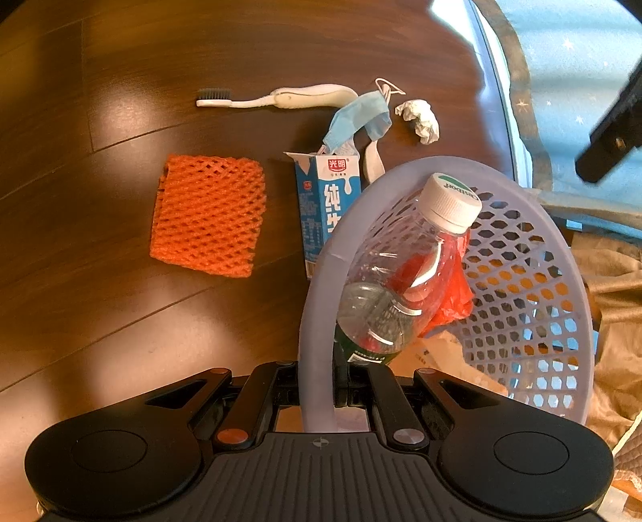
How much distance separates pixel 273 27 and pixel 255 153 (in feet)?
0.48

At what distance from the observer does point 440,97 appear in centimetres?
37.9

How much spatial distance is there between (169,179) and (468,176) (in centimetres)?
19.4

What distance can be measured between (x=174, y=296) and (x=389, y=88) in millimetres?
335

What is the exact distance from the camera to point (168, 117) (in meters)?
0.19

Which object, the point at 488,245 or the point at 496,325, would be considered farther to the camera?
the point at 496,325

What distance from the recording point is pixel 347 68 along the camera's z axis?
276 mm

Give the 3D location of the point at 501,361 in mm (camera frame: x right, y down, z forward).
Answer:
(148, 67, 204)

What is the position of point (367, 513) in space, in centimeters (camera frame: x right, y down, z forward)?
(0.8, 3.9, 3.8)

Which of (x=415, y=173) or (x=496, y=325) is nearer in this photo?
(x=415, y=173)

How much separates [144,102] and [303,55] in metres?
0.17

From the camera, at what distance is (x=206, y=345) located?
0.25 m

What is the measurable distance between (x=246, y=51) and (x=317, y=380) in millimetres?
279

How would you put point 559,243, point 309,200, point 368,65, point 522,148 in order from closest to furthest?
point 559,243
point 309,200
point 368,65
point 522,148

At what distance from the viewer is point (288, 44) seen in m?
0.23

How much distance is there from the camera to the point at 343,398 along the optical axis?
0.299 feet

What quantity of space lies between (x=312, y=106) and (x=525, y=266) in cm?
23.5

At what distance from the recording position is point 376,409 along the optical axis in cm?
7.3

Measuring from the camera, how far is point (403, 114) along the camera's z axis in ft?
1.07

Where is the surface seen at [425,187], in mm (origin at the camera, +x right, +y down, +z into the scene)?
(44, -38, 115)

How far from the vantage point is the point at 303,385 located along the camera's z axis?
0.09 metres

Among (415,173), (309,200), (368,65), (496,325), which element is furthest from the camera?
(368,65)

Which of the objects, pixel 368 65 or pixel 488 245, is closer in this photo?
pixel 488 245
